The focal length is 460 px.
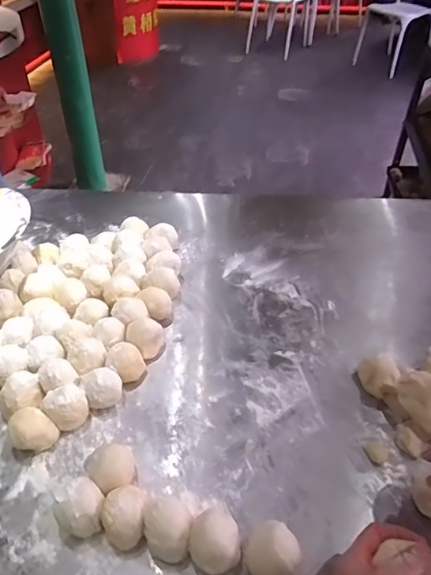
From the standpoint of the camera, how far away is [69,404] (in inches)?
22.54

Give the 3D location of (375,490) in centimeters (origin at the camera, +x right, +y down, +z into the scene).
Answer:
(18.5, 23.6, 56.0)

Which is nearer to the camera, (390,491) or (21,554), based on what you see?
(21,554)

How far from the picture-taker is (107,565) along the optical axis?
49.0cm

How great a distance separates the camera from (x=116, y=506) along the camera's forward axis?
48.1cm

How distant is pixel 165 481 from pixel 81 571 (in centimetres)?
12.3

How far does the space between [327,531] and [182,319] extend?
35.0 centimetres

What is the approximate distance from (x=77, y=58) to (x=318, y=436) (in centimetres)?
202.9

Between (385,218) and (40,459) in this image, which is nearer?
(40,459)

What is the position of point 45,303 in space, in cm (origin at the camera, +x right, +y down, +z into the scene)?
(-26.1, 2.5, 69.3)

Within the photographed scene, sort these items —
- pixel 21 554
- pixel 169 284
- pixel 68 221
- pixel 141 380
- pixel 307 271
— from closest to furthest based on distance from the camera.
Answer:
pixel 21 554
pixel 141 380
pixel 169 284
pixel 307 271
pixel 68 221

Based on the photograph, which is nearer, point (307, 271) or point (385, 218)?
point (307, 271)

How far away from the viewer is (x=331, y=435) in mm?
604

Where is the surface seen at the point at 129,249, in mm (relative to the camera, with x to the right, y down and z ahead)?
(-151, -66, 799)

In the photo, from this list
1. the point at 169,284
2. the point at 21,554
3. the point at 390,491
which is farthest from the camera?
the point at 169,284

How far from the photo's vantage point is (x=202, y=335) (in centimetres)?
71.8

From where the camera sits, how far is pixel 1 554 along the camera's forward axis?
0.494 meters

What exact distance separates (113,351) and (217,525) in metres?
0.262

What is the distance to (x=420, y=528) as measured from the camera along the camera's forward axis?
535mm

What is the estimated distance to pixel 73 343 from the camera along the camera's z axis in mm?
643

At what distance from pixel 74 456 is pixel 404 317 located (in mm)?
539

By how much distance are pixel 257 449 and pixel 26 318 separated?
1.254 feet

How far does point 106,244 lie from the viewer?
809 mm
